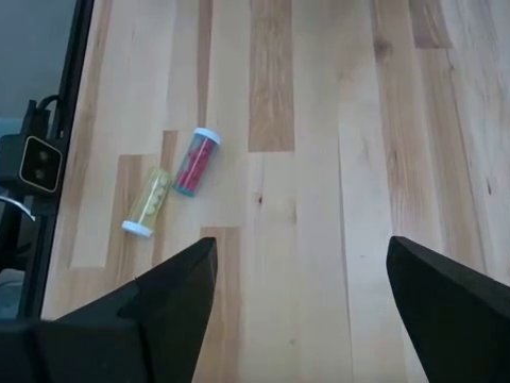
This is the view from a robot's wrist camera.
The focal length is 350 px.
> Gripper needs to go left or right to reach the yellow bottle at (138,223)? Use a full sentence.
In this image, the yellow bottle at (138,223) sits on the gripper's left.
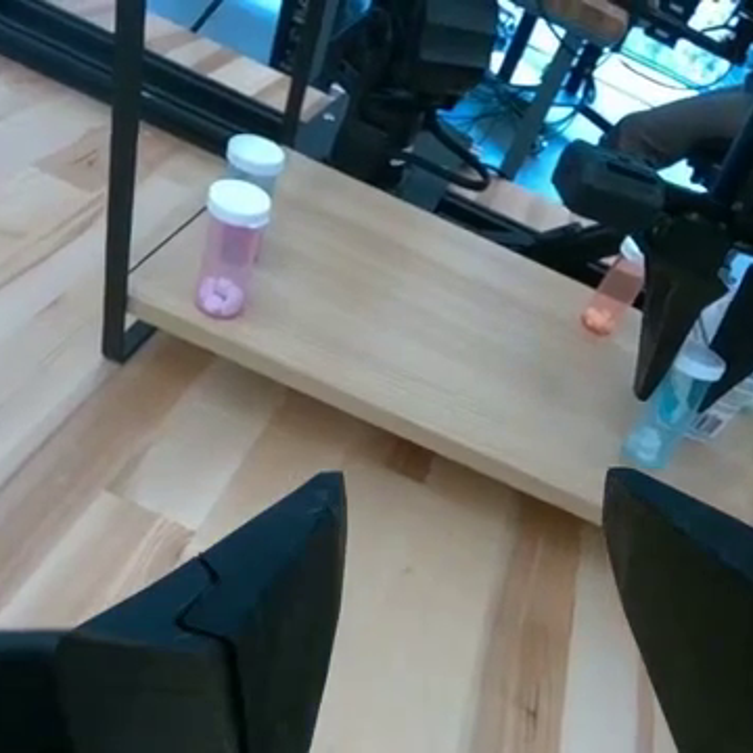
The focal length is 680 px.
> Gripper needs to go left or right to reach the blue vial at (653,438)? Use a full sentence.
In this image, the blue vial at (653,438) sits on the gripper's right.
